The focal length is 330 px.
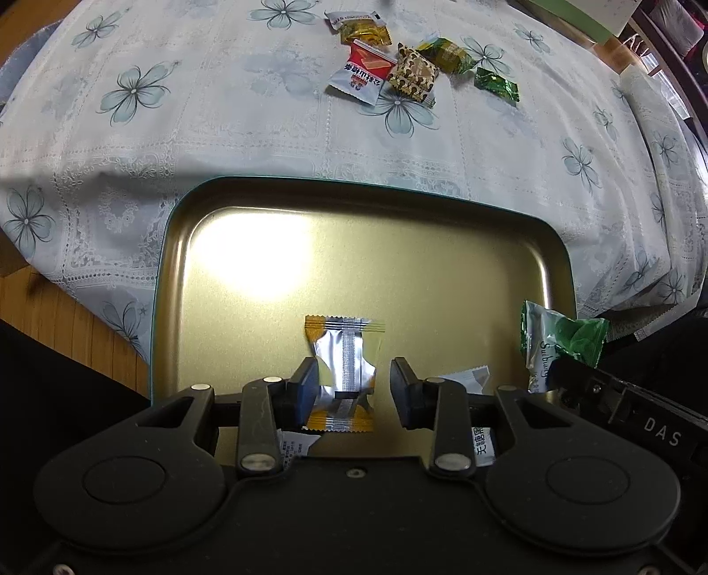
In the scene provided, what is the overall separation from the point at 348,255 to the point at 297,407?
141 mm

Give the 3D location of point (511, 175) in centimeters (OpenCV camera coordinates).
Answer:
(15.2, -11.1, 28.8)

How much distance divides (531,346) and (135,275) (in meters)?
0.315

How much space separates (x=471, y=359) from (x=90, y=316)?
0.573m

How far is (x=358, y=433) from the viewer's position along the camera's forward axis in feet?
0.693

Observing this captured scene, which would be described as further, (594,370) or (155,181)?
(155,181)

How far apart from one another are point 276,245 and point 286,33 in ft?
0.782

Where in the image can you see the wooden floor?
(58,309)

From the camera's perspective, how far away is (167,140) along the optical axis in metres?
0.216

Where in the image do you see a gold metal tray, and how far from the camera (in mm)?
(265, 335), 208 mm

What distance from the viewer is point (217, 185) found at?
189 mm

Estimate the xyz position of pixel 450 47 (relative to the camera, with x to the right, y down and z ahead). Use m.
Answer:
(0.098, -0.255, 0.270)

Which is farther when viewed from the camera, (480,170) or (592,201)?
(592,201)

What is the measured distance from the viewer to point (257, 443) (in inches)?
2.66

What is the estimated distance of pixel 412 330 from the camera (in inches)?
9.15

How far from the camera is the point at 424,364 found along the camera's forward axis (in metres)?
0.231

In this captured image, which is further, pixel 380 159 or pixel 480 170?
pixel 480 170

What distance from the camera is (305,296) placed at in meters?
0.218

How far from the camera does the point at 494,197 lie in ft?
0.908
